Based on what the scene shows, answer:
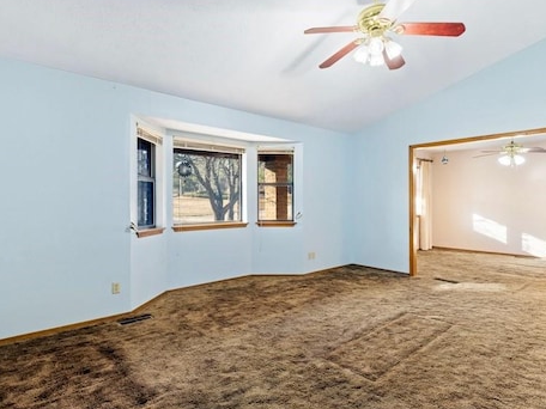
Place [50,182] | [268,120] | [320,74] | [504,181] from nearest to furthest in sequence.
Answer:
[50,182]
[320,74]
[268,120]
[504,181]

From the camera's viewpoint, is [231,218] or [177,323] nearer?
[177,323]

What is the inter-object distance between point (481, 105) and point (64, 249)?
5157 millimetres

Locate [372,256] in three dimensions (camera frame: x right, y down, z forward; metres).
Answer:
(1.68, 0.89, 5.79)

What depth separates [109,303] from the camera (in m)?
3.29

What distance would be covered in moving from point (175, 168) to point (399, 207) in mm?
3452

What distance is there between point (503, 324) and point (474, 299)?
840 millimetres

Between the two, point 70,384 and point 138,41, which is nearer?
point 70,384

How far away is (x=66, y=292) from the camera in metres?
3.04

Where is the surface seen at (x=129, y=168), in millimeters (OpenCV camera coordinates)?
(-1457, -367, 3444)

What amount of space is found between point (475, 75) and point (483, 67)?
14 cm

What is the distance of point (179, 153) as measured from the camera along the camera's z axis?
4.55 m

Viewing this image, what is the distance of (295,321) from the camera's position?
3282mm

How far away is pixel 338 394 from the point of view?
2.03 meters

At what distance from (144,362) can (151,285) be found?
1568 millimetres

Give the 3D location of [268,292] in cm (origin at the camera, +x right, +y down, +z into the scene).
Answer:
(-6, 112, 430)

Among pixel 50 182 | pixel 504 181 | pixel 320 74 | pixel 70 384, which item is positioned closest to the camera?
pixel 70 384

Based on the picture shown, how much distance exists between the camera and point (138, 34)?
2.72m

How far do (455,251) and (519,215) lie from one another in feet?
4.69

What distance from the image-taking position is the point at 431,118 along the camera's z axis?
5.07m

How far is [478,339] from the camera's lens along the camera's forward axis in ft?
9.40

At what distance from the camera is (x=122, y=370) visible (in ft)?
7.56

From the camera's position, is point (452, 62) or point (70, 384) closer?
point (70, 384)
